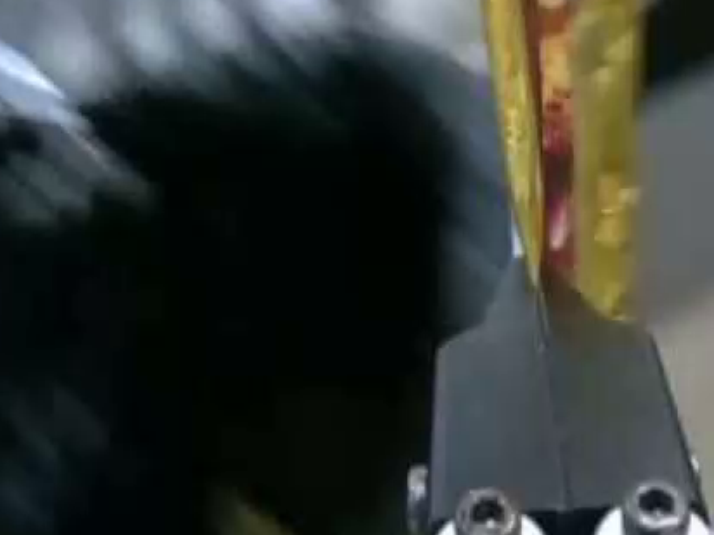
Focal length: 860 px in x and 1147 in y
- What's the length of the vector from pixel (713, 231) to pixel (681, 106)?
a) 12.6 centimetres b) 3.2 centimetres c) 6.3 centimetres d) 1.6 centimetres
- a) 12.6 centimetres
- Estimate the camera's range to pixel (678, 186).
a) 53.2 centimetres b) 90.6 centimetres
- b) 90.6 centimetres
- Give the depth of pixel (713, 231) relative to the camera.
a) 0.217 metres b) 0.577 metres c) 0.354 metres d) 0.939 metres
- d) 0.939 metres
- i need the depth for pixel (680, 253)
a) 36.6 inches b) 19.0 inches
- a) 36.6 inches
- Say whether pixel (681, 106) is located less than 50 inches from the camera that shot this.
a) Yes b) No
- a) Yes
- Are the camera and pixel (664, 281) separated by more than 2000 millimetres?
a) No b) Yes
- a) No
